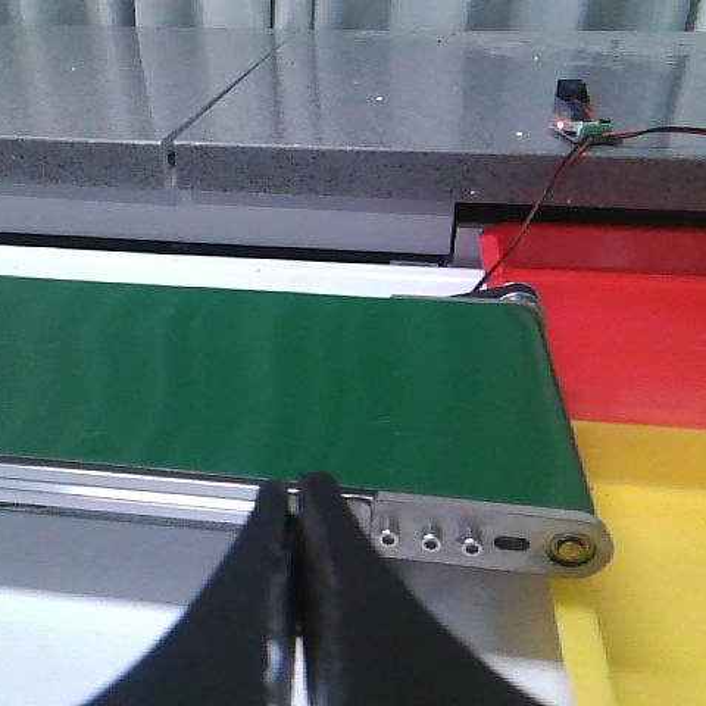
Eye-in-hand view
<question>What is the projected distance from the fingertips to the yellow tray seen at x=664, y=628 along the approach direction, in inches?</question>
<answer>4.8 inches</answer>
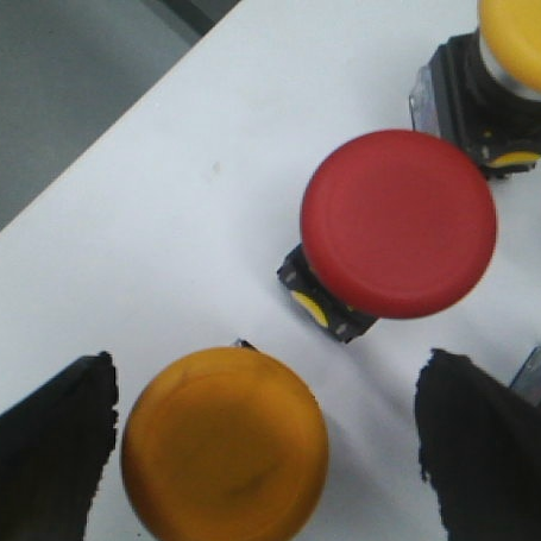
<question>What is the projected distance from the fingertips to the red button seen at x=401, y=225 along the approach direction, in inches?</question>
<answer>0.4 inches</answer>
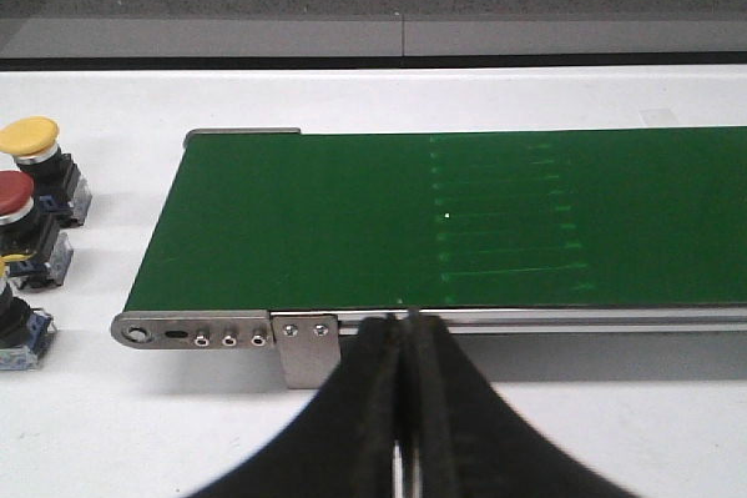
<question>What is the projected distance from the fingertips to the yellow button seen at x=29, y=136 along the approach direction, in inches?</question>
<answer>12.1 inches</answer>
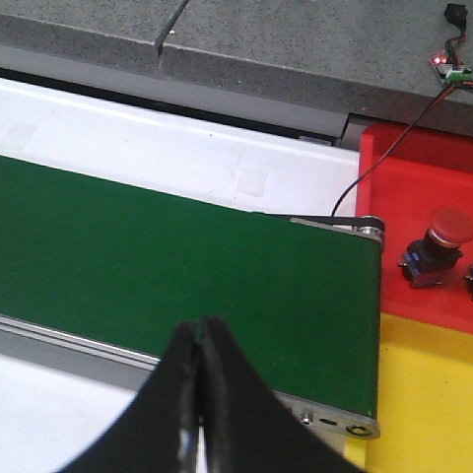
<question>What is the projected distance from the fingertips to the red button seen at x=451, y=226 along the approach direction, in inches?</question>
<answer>10.8 inches</answer>
